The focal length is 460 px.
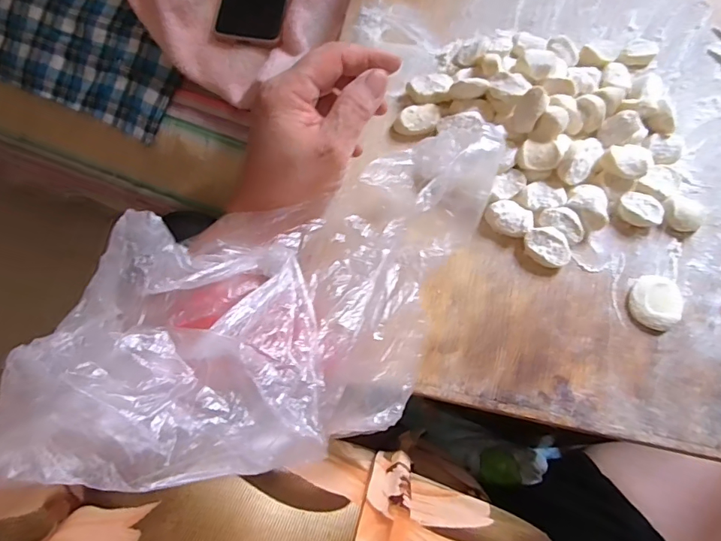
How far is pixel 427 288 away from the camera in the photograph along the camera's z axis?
0.33 metres

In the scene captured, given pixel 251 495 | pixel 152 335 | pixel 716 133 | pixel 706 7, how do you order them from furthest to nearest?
pixel 706 7, pixel 716 133, pixel 251 495, pixel 152 335

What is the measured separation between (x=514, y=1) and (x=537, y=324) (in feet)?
1.00

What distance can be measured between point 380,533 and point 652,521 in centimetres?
32.8

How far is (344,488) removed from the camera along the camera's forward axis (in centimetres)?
26.3

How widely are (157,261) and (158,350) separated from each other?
1.63 inches

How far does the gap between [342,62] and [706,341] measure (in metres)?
0.31

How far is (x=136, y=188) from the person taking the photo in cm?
53.8

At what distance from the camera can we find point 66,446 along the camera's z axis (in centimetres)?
14.1

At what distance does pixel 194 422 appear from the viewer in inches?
6.22

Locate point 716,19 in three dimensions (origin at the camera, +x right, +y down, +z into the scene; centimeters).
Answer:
(32.7, -23.0, 41.9)

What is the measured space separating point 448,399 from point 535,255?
12.4cm

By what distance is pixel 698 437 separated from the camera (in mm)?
304

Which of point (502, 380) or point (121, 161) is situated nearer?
point (502, 380)

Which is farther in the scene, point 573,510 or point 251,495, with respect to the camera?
point 573,510

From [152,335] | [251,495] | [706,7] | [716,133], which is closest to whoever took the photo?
[152,335]

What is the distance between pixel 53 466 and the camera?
13.8cm

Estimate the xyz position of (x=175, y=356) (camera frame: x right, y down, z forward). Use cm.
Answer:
(-6.7, 3.1, 16.5)

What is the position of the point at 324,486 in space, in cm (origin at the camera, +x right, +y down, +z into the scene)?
(-2.1, 12.2, 25.9)

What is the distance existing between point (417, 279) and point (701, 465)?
15.18 inches

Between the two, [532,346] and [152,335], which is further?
[532,346]

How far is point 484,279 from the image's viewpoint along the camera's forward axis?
13.24 inches

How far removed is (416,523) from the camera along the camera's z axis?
0.800 feet
